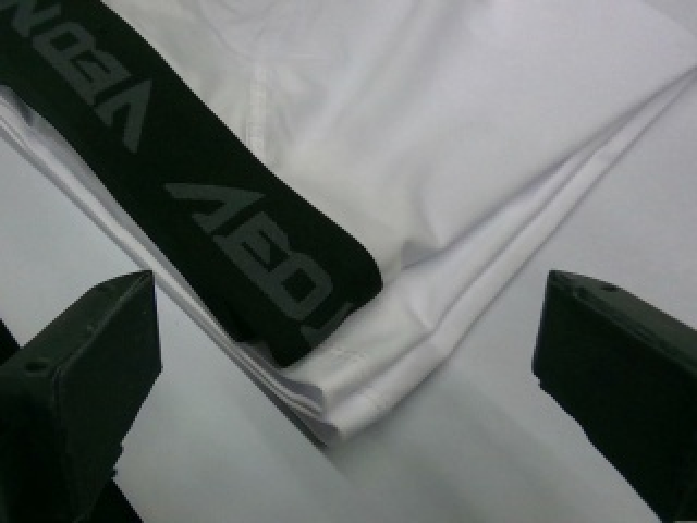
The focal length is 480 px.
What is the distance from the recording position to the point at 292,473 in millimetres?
114

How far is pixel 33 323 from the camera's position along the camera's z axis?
0.124 meters

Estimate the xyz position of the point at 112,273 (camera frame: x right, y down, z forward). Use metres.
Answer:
(-0.070, 0.004, 0.134)

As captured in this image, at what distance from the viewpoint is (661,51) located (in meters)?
0.203

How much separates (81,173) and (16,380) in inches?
4.33

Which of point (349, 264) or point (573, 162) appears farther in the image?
point (573, 162)

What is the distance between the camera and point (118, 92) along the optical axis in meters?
0.133

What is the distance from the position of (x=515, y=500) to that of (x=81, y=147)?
0.152m

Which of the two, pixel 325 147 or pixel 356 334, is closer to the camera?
pixel 356 334

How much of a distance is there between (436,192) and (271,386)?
0.082 m

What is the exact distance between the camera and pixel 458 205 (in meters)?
0.156

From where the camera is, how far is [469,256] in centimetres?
14.7

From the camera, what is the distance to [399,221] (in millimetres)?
150

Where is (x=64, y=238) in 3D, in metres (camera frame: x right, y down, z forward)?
(-0.087, -0.007, 0.137)

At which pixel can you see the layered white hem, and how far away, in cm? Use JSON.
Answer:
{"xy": [388, 371], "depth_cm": 12.3}

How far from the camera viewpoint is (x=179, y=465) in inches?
4.40

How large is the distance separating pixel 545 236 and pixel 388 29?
106 mm
